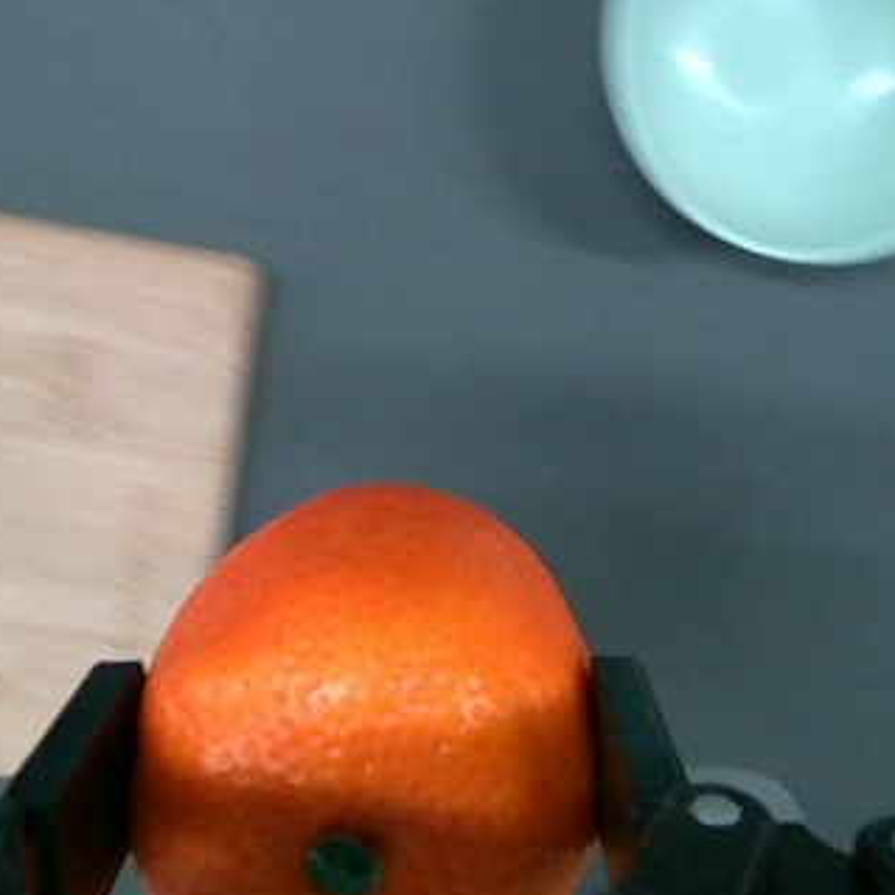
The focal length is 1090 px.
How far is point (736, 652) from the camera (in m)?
0.42
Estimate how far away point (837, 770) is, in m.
0.44
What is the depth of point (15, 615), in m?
0.40
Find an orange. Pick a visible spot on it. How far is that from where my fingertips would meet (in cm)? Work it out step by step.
Where the fingertips would meet: at (369, 754), depth ≈ 16.4 cm
Orange: at (360, 725), depth ≈ 12.7 cm
Forward = object depth - fingertip depth = 12.7 - 16.4 = -3.7 cm
Right of the fingertips ≈ 0.1 cm
Down from the fingertips ≈ -1.7 cm
Distance = √(forward² + right² + down²) = √((-3.7)² + 0.1² + (-1.7)²) = 4.1 cm
